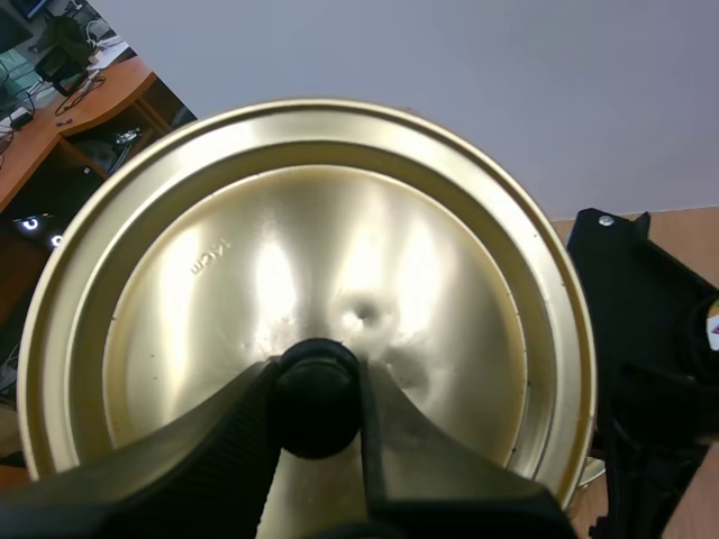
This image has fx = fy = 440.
Depth of pixel [88, 149] minus depth of pixel [35, 330]? Give it in m. -> 2.13 metres.
Depth of pixel [24, 274] minus depth of the lid at [316, 235]? Give it in m. -> 2.04 metres.
Depth of pixel [12, 286] minus depth of pixel [157, 40]? Give it in m. -> 1.71 metres.
Depth of pixel [51, 151] minus depth of pixel [451, 382]? Give it in m. -> 1.98 metres.
The lid at [316, 235] to pixel [24, 274], how far? Give it in m. -> 2.66 metres.
how far apart pixel [51, 151] and pixel [157, 40]
Give it in m. -> 2.17 metres.
